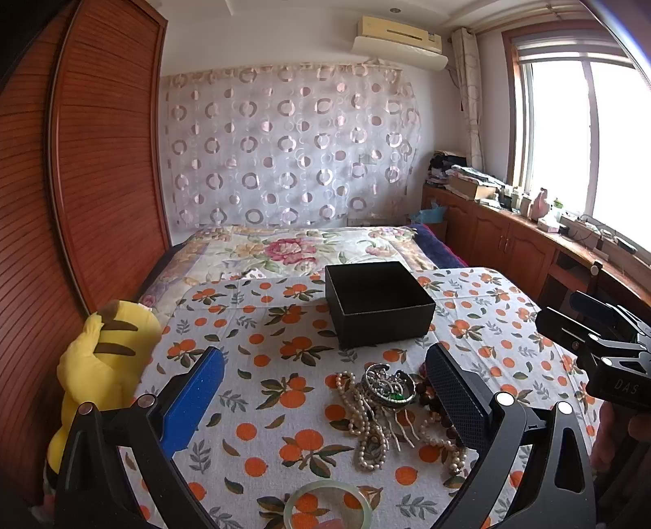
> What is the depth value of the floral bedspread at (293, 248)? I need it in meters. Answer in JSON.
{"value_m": 1.27}
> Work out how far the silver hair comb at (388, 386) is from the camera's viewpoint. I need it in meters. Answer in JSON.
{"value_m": 0.25}
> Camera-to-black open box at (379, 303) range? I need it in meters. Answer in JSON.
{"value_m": 0.39}
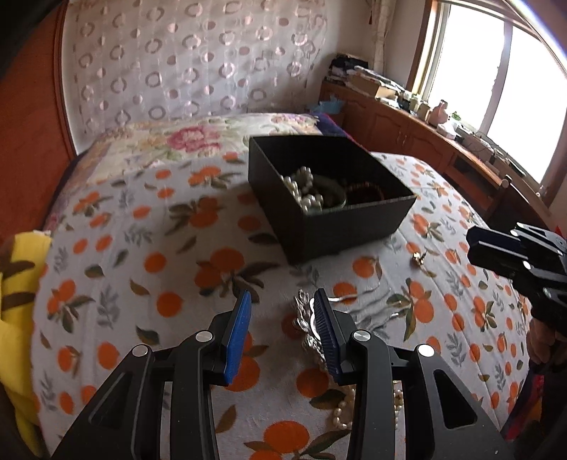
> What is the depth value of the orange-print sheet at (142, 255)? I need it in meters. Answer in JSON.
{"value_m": 0.16}
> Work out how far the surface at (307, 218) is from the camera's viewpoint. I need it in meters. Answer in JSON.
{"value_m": 0.14}
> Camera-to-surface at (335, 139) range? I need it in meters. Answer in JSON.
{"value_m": 0.24}
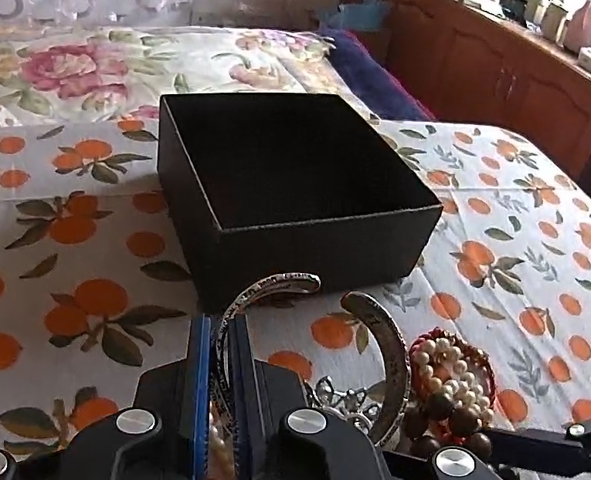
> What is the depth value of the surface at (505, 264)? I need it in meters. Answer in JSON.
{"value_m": 0.32}
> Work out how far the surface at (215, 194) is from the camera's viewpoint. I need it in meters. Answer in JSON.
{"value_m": 0.29}
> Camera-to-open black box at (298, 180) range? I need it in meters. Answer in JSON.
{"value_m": 0.32}
